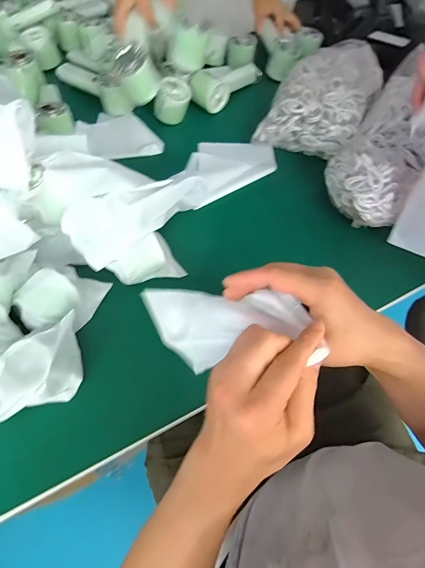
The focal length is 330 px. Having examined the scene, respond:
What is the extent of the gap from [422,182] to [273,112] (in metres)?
0.310

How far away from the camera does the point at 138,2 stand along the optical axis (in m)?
0.592

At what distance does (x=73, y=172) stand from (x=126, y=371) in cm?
31.1

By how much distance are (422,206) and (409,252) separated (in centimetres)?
8.1

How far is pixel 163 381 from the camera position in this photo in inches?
21.90

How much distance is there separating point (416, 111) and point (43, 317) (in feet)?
1.973

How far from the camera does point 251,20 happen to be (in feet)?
2.823

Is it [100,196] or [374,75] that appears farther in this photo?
[374,75]

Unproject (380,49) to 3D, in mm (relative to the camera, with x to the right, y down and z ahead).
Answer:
(408, -569, 813)

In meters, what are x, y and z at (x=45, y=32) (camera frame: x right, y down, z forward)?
(-0.367, -0.552, 0.733)

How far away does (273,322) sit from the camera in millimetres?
308

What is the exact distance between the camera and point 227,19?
35.21 inches

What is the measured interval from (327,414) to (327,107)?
0.543 metres

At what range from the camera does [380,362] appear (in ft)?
0.992

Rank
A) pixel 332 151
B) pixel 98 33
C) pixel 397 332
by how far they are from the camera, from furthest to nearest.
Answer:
pixel 98 33 → pixel 332 151 → pixel 397 332

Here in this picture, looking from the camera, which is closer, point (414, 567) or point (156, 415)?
point (414, 567)

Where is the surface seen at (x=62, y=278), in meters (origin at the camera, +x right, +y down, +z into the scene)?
(-0.199, -0.007, 0.446)

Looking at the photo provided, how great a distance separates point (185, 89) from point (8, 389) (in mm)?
620

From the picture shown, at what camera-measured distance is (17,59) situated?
28.09 inches

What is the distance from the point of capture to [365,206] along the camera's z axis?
0.531 meters

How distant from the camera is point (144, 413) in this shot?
551 mm

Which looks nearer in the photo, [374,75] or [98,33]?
[374,75]

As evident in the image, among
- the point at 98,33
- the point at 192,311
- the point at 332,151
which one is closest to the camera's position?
the point at 192,311
